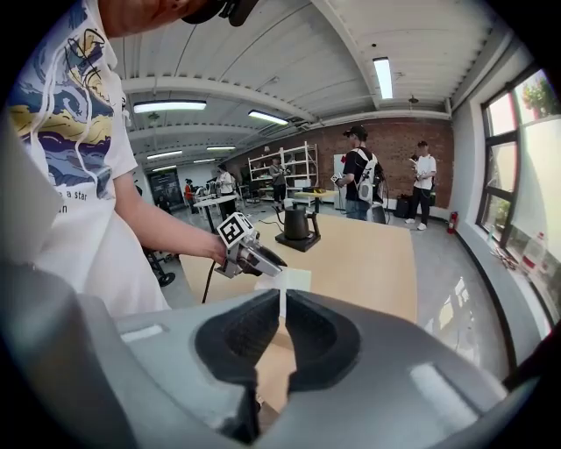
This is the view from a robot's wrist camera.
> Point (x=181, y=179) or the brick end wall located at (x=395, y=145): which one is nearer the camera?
The nearer one is the brick end wall located at (x=395, y=145).
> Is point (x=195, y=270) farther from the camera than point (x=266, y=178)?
No.
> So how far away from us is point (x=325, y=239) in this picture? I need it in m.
The depth is 0.68 meters.
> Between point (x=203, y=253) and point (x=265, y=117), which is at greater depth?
Looks like point (x=265, y=117).
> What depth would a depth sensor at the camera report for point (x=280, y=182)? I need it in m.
Depth: 3.79 meters.
